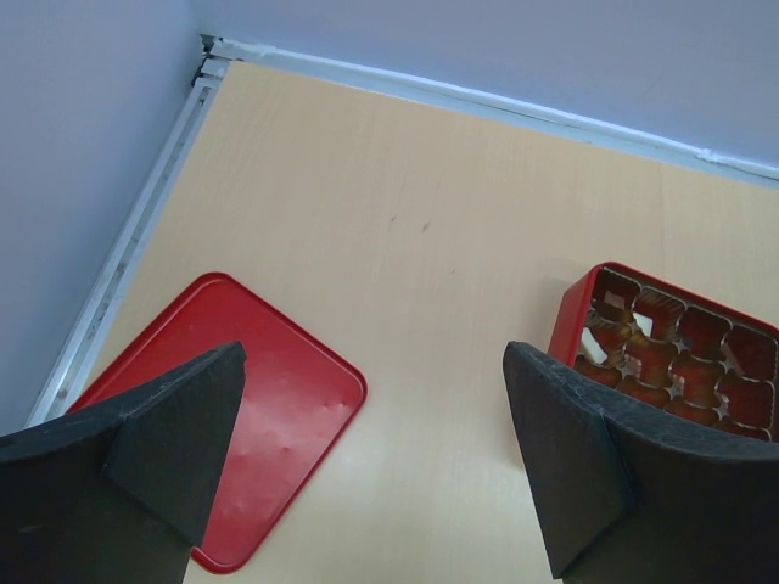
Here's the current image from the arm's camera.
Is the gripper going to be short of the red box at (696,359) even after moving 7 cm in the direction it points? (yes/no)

yes

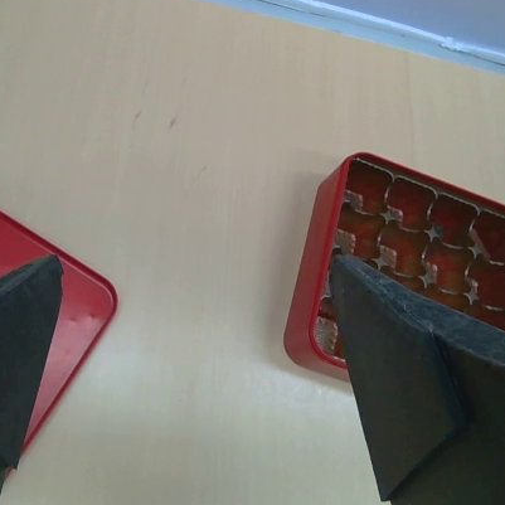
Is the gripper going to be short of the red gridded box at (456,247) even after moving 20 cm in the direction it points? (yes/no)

no

